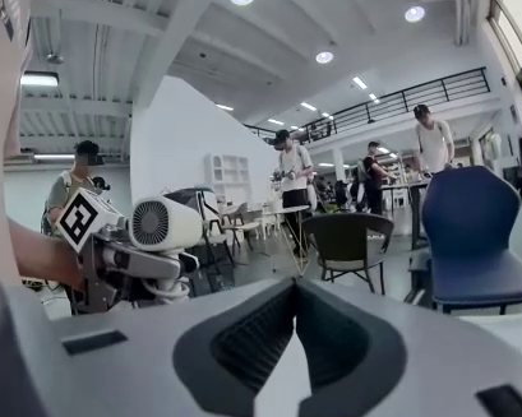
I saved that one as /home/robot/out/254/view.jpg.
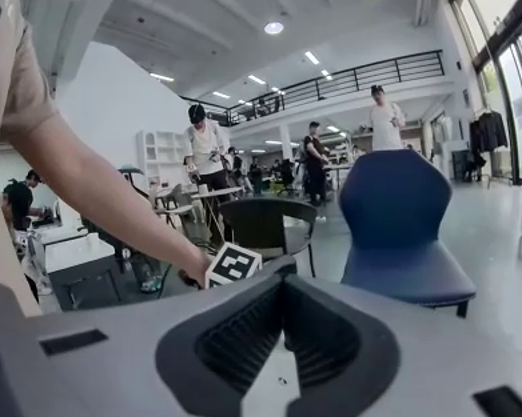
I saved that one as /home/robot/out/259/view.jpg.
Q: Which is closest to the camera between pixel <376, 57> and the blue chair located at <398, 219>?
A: The blue chair located at <398, 219>.
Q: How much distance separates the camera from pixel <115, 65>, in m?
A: 2.86 m.
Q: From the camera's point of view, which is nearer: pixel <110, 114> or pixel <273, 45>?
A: Pixel <110, 114>.
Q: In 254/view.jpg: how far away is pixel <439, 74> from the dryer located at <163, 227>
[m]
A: 7.34 m.
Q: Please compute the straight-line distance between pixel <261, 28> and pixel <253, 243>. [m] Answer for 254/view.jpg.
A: 5.99 m.
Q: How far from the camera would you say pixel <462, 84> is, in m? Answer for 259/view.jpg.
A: 2.74 m.
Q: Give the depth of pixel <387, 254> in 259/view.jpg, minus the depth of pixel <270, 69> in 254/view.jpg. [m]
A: -5.41 m.
